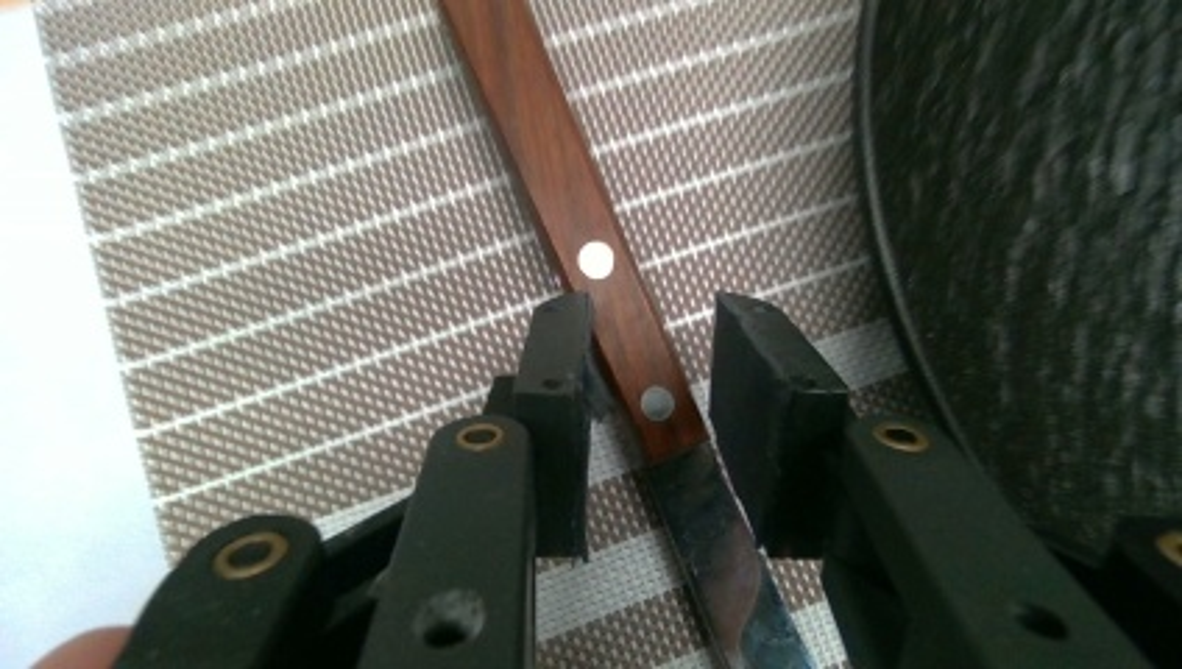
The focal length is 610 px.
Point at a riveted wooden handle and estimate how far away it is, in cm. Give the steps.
Pixel: (494, 32)
Edges: (542, 235), (608, 206)
Size in pixels = √((608 - 542)² + (235 - 206)²) = 72 px
Real size ≈ 1.3 cm
Distance from the camera = focal length · real size / size in pixels = 610 · 1.3 / 72 = 11.0 cm
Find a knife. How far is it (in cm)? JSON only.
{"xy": [754, 634], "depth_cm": 10.5}
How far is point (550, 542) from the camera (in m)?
0.08
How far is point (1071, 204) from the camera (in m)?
0.11
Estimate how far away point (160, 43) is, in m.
0.12
